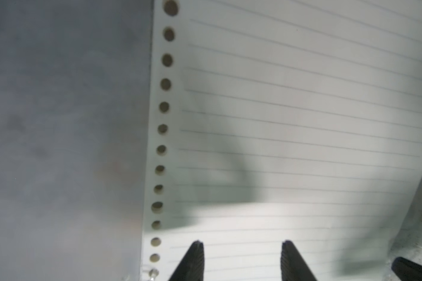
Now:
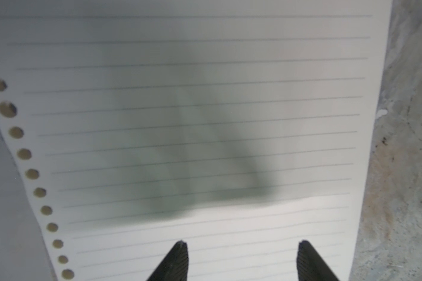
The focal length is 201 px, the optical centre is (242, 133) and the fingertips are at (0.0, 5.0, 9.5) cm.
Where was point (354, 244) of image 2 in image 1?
[399, 227]
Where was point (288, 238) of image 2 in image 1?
[355, 216]
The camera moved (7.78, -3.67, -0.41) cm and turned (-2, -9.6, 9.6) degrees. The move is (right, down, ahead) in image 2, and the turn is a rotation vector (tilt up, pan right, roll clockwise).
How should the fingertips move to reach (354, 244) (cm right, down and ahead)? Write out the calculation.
Same point in image 1: (399, 227)
Lens distortion: small
With the camera's turn undone = (399, 227) rotated by (2, 9.6, -9.6) degrees = (475, 199)
Parallax in x = 475 - 354 = 121 px
Pixels from centre = 475 - 242 = 233 px
Depth = (focal length × move right - pixels from centre × move ahead) / parallax = (201 × 7.78 - 233 × (-0.41)) / 121 = (1563.78 - (-95.53)) / 121 = 1659.31 / 121 = 13.7 cm
Right of the camera ≈ 7.7 cm
Down from the camera ≈ 7.1 cm
From the fingertips = (right, down, depth) - fingertips = (7.7, 7.1, 13.7) - (0.0, 5.0, 9.5) = (7.7, 2.1, 4.2) cm
Between the fingers? no
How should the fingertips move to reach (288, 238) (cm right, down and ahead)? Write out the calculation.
Same point in image 1: (355, 216)
Lens distortion: small
With the camera's turn undone = (355, 216) rotated by (2, 9.6, -9.6) degrees = (416, 193)
Parallax in x = 416 - 288 = 128 px
Pixels from centre = 416 - 242 = 174 px
Depth = (focal length × move right - pixels from centre × move ahead) / parallax = (201 × 7.78 - 174 × (-0.41)) / 128 = (1563.78 - (-71.34)) / 128 = 1635.12 / 128 = 12.8 cm
Right of the camera ≈ 2.9 cm
Down from the camera ≈ 6.3 cm
From the fingertips = (right, down, depth) - fingertips = (2.9, 6.3, 12.8) - (0.0, 5.0, 9.5) = (2.9, 1.3, 3.3) cm
Between the fingers? no
